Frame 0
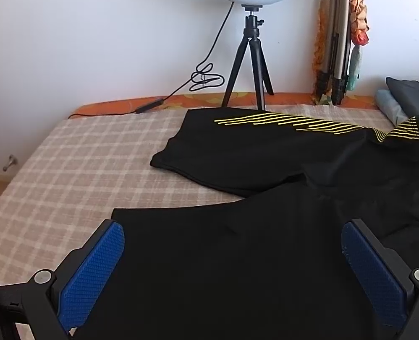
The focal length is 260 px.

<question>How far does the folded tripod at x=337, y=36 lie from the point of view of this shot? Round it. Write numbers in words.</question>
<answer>Forty-three centimetres.</answer>
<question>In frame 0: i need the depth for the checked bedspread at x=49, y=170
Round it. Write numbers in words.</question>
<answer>Forty-three centimetres.</answer>
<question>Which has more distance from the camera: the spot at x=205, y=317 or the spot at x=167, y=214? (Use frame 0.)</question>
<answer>The spot at x=167, y=214.</answer>
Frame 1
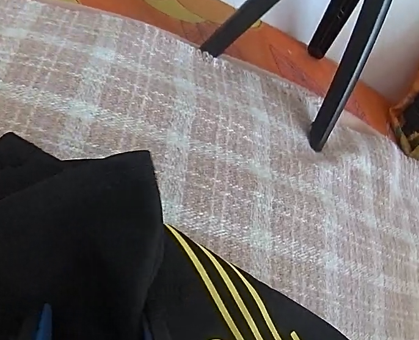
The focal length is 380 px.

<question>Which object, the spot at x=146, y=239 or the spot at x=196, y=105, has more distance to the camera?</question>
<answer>The spot at x=196, y=105.</answer>
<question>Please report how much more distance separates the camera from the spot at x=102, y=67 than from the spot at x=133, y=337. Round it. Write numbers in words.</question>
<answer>Eight centimetres.</answer>
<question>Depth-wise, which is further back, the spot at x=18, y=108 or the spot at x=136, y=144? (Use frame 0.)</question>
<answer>The spot at x=18, y=108.</answer>
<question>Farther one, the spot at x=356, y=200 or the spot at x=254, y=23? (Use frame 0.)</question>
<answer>The spot at x=254, y=23.</answer>
